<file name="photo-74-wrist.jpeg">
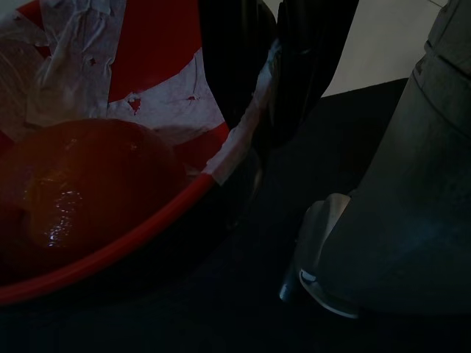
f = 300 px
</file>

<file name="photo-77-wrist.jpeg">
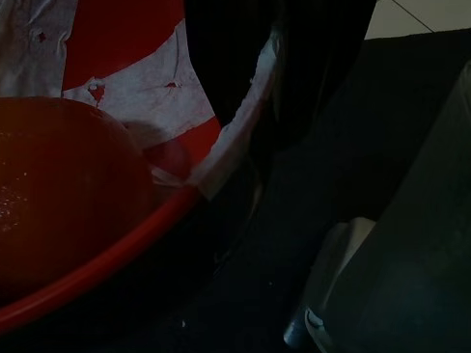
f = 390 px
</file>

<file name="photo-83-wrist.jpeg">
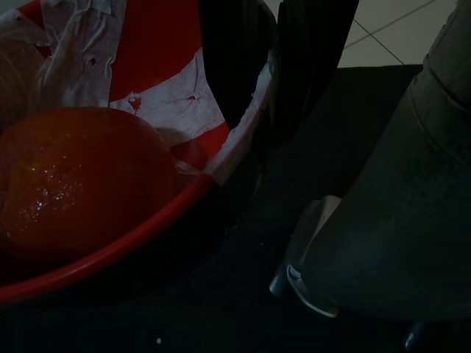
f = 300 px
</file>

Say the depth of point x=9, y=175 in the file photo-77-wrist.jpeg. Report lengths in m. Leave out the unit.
0.096
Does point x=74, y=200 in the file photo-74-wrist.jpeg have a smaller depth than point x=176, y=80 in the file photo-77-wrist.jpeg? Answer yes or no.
yes
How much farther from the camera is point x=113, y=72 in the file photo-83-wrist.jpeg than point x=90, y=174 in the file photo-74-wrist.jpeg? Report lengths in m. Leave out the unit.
0.066
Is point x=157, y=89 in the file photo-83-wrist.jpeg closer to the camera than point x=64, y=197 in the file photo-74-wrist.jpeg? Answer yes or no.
no
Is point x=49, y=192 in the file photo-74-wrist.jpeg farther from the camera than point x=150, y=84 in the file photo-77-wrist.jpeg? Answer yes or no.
no
